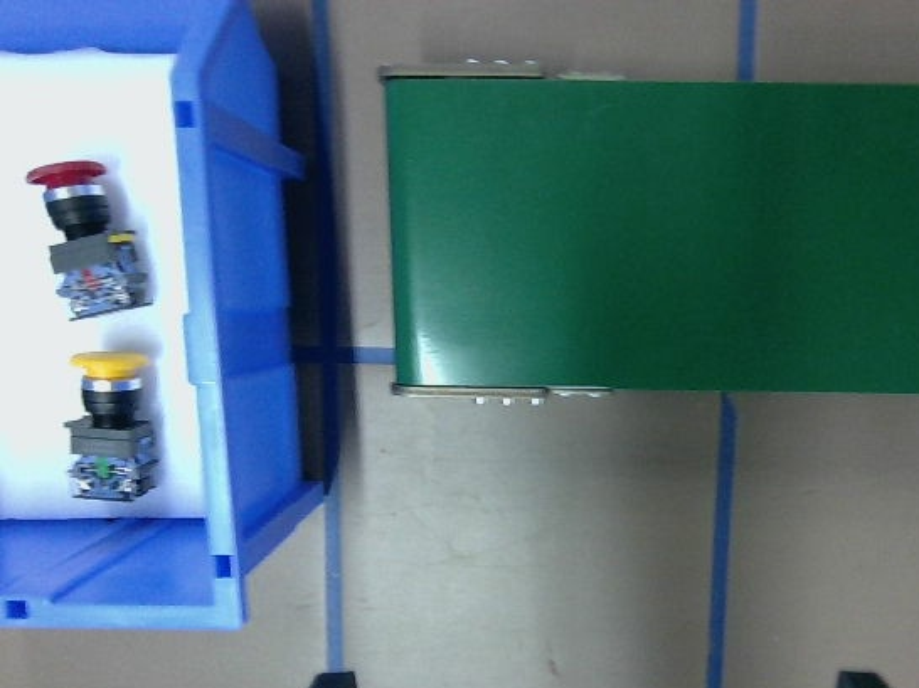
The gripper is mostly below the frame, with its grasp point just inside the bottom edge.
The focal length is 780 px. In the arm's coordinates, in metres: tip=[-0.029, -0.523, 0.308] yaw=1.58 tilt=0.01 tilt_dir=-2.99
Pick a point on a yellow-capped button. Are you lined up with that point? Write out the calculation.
Yellow-capped button: pixel (110, 365)
Where the gripper would land: (568, 449)
Error right in the picture ≈ -0.241 m
Error up in the picture ≈ 0.058 m
Picture right, in the arm's axes = (cos(yaw), sin(yaw)) = (cos(1.58), sin(1.58)) = (-0.009, 1.000)
Picture up, in the arm's axes = (-sin(yaw), cos(yaw)) = (-1.000, -0.009)
Move = error right · picture right + error up · picture up = -0.241 · (-0.009, 1.000) + 0.058 · (-1.000, -0.009) = (-0.056, -0.242) m
New position = tip + move = (-0.029, -0.523) + (-0.056, -0.242) = (-0.085, -0.765) m
Distance to move = √((-0.056)² + (-0.242)²) = 0.248 m
Lined up (within 0.02 m)? 0.248 ≥ 0.02, so no
